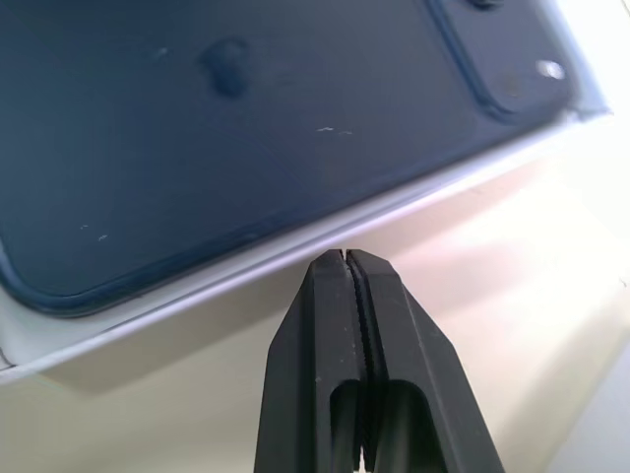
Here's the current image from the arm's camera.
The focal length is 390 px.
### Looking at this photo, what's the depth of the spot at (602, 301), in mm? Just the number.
139

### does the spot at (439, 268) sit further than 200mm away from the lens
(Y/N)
N

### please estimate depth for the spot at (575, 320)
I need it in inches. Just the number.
5.3

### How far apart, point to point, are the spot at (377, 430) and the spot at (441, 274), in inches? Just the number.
2.7

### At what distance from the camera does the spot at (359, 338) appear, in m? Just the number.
0.067

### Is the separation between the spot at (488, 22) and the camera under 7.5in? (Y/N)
Y

